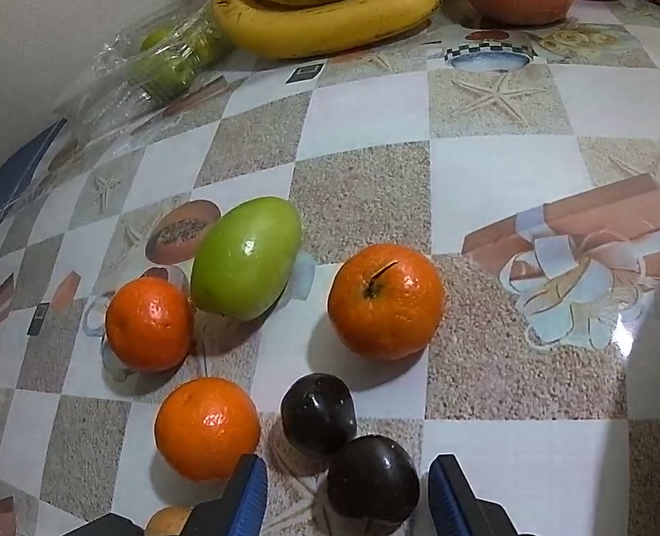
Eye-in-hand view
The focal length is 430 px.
Please verify whether the lens is less than 600 millimetres from point 137,11. Return a boolean. True
Give the depth of point 9,231 relative to the camera. 354 millimetres
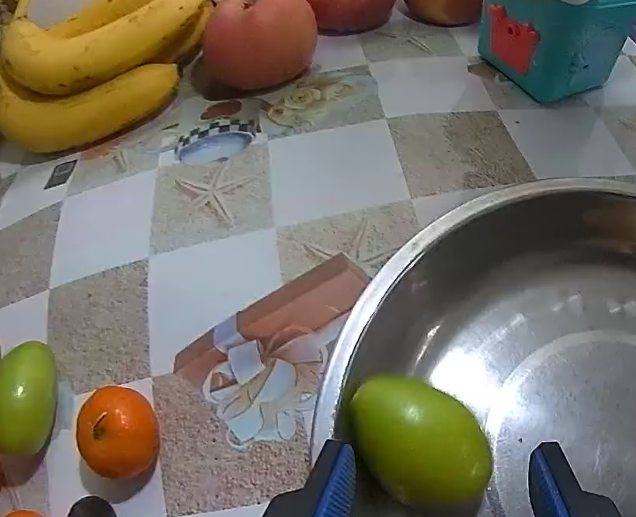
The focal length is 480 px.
Please verify whether the lens is less than 380 millimetres from point 528,108. Return a boolean. True
Give the depth of point 429,129 relative to the camera. 256 millimetres
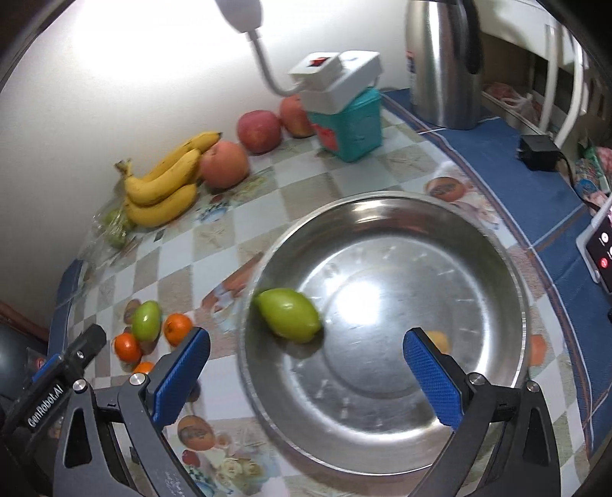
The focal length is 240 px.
Please verify whether the lens is less than 500 millimetres from point 262,286. Return a boolean. True
Give the depth of point 207,386 relative to the camera. 196 millimetres
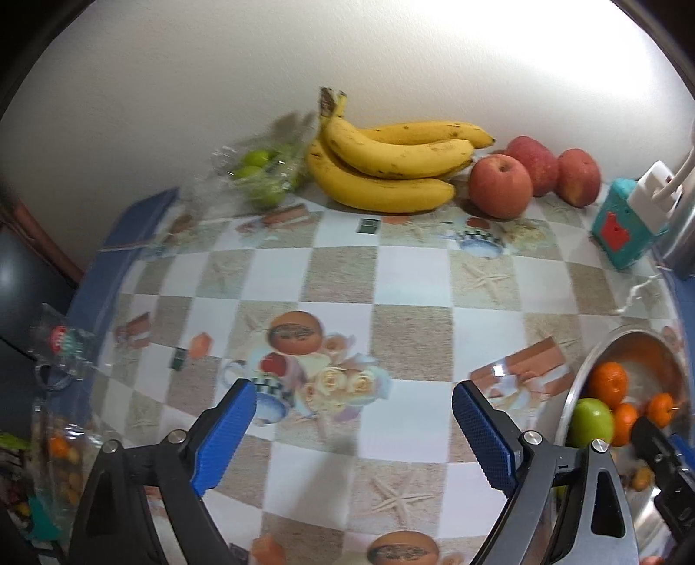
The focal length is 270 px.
Please verify whether the lens is less than 300 millimetres from point 355,503. Return a boolean. True
Give the depth of point 393,130 relative to the camera. 252 millimetres
